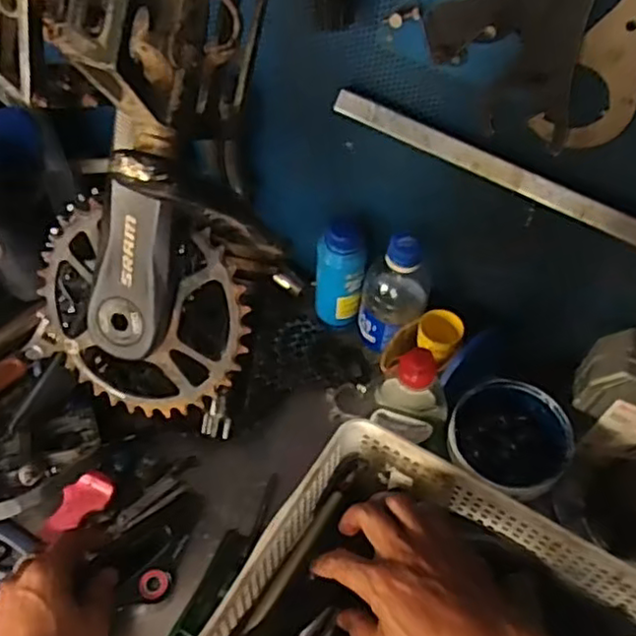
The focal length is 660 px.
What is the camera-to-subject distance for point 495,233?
23.90 inches

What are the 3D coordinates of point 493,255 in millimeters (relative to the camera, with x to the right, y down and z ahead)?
(165, -59, 617)

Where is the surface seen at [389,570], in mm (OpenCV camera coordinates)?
(49, 173, 451)

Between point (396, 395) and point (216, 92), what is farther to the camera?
point (396, 395)

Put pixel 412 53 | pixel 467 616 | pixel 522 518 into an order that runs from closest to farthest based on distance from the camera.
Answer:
pixel 467 616 < pixel 412 53 < pixel 522 518

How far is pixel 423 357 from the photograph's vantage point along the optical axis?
51.6 centimetres

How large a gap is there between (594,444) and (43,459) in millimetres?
476

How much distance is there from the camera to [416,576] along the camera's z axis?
0.45 m

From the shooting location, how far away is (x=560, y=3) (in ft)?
1.28

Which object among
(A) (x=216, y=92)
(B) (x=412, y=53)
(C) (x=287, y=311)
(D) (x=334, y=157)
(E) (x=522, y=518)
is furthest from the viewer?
(C) (x=287, y=311)

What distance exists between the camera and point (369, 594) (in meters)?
0.45

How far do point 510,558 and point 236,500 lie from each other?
0.24 meters

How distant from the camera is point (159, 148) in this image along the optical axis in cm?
25.2

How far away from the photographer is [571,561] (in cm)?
53.2

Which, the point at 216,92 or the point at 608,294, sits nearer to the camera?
the point at 216,92

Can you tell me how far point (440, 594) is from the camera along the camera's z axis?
0.43m

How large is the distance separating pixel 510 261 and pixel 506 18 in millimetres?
247

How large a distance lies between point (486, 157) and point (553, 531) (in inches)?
11.73

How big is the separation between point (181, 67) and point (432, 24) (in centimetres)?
25.3

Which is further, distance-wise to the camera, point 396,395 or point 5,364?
point 5,364

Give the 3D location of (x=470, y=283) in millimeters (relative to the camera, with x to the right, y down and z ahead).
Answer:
(146, -34, 634)

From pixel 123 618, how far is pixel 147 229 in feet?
1.14

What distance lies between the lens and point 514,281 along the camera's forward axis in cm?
61.8
